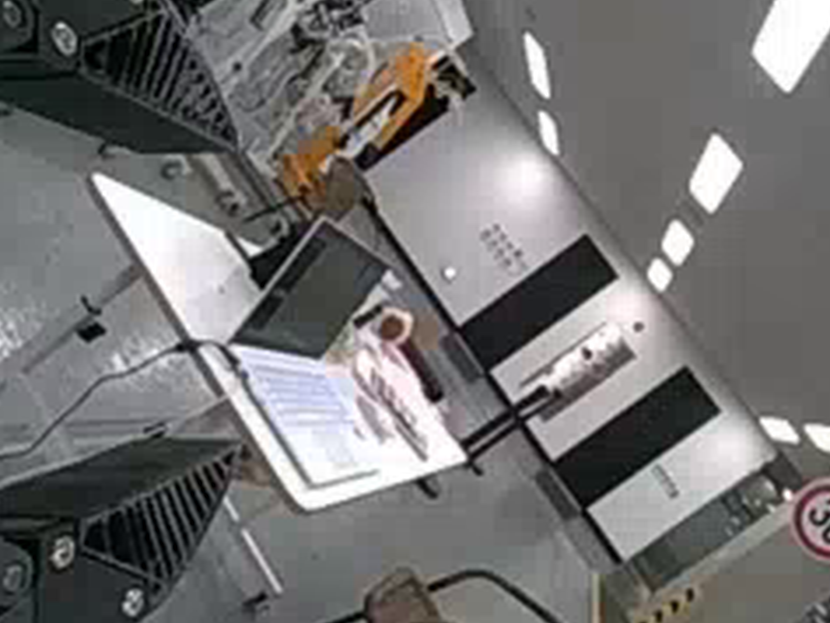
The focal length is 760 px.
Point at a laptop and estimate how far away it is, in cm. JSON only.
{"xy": [302, 390], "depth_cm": 124.4}
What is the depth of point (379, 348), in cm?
190.4
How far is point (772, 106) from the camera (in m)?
3.910
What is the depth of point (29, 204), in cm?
245.1
